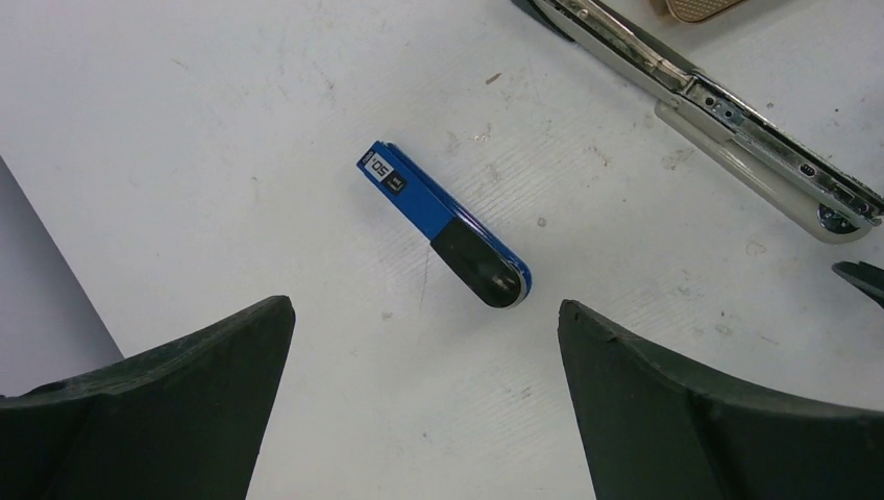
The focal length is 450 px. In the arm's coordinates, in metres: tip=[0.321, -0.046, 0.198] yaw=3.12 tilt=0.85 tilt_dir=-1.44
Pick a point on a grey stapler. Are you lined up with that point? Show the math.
Grey stapler: at (830, 203)
Going straight down, the gripper lands at: (469, 273)
Gap right in the image ≈ 0.219 m
Gap up in the image ≈ 0.046 m
Image right, in the arm's axes = (cos(yaw), sin(yaw)) = (cos(3.12), sin(3.12)) = (-1.000, 0.022)
Image up, in the arm's axes = (-sin(yaw), cos(yaw)) = (-0.022, -1.000)
Move = gap right × image right + gap up × image up = 0.219 × (-1.000, 0.022) + 0.046 × (-0.022, -1.000) = (-0.220, -0.041) m
Goal = tip + move = (0.321, -0.046) + (-0.220, -0.041) = (0.101, -0.087) m
Distance to move = √((-0.220)² + (-0.041)²) = 0.224 m
Lined up (within 0.02 m)? 0.224 ≥ 0.02, so no
